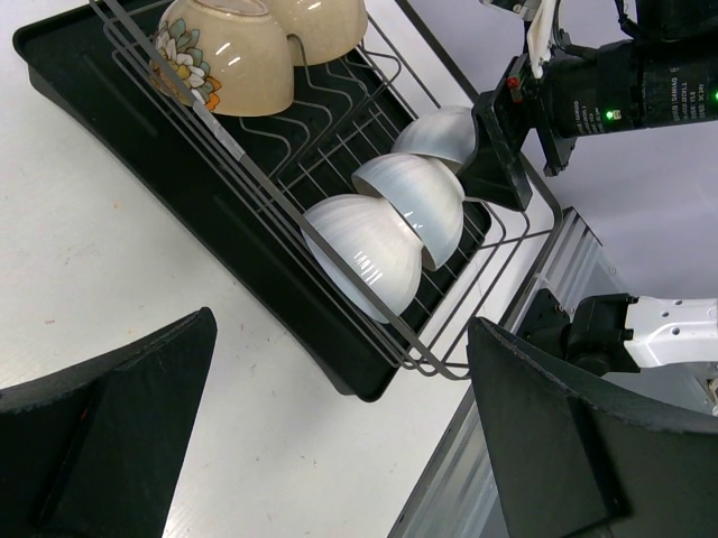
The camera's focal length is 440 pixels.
Tell me which of the surface at (118, 203) and the surface at (660, 144) is more distant from the lens.
the surface at (660, 144)
Range to the surface at (144, 105) in cm? Roughly is fine.
38 centimeters
Which one is closer up, the surface at (487, 351) or the surface at (47, 335)?
the surface at (487, 351)
How far does the surface at (122, 376) lie from the point of view of this shot in cm? Roughly is fine.
9 centimeters
Not the pixel distance, the real one: how far is the surface at (144, 105) from the surface at (660, 144) in cm? Roughly is fine.
66 centimeters
Can you tell how far the surface at (487, 395) is from the camera in cm? Roughly is fine.
13 centimeters
